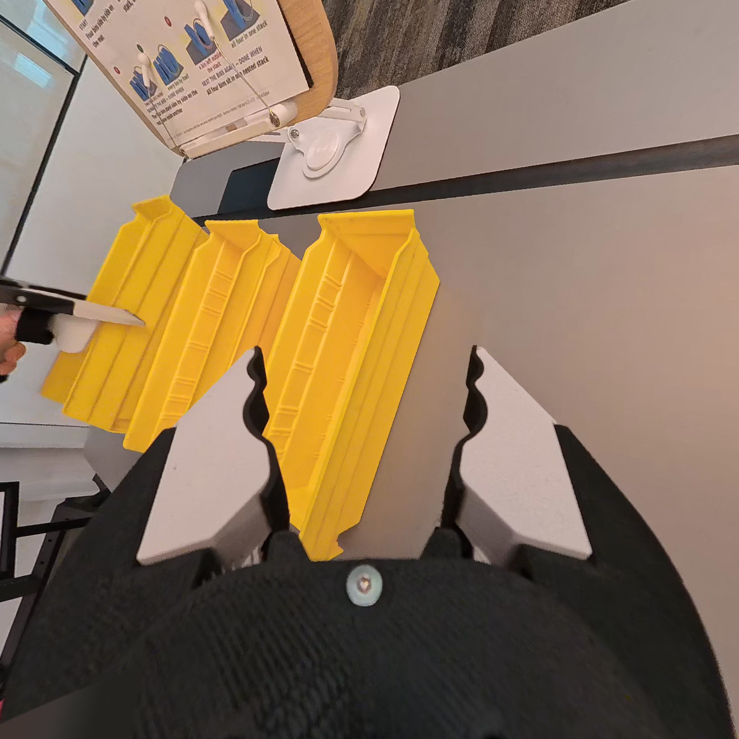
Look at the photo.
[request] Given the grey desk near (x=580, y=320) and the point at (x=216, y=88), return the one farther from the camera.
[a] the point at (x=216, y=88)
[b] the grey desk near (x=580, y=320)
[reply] a
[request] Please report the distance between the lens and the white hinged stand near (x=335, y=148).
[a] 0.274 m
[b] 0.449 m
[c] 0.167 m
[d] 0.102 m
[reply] b
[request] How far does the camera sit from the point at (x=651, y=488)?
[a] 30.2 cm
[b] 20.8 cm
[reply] b
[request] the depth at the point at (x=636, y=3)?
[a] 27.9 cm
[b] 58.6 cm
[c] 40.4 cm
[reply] a
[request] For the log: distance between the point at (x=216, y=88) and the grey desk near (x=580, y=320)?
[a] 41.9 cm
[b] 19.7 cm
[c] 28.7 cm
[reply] a
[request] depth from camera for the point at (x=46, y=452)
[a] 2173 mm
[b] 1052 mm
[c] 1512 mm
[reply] a
